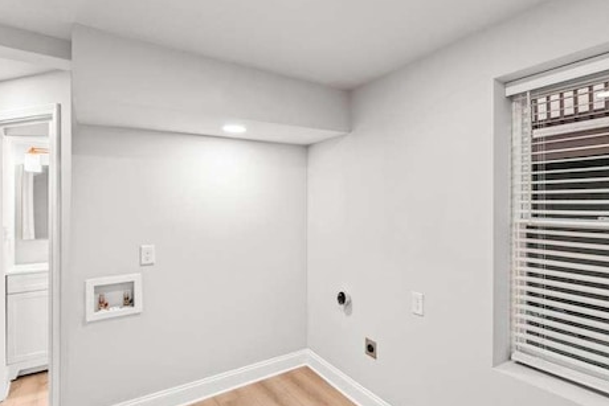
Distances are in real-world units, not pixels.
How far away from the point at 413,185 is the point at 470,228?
46cm

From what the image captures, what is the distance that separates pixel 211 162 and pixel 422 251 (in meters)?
1.69

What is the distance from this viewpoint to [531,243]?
1.76 m

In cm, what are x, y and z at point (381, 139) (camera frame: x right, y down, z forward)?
(53, -43, 245)

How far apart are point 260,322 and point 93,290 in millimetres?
1220

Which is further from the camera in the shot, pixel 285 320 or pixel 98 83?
pixel 285 320

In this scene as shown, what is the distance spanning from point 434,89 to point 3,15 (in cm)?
216

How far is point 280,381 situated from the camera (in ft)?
9.84

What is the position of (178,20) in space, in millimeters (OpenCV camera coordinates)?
(-596, -875, 1840)

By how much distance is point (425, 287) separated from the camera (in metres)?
2.09

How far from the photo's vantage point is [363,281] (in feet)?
8.57

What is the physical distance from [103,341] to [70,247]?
646mm

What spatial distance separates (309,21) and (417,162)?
97 cm

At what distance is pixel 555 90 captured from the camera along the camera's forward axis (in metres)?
1.60

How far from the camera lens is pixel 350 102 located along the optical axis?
276 cm

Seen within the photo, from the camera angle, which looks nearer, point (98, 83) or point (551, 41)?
point (551, 41)

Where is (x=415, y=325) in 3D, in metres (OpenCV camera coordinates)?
(0.68, 0.75, 2.17)

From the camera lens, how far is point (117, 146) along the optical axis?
2.54m

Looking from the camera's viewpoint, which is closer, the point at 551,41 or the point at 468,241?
the point at 551,41

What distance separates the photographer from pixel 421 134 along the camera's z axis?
83.5 inches

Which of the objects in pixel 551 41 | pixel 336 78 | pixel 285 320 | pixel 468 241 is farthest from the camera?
pixel 285 320

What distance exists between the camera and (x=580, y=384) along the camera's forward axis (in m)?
1.47

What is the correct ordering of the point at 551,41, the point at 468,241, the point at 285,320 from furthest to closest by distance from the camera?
the point at 285,320
the point at 468,241
the point at 551,41
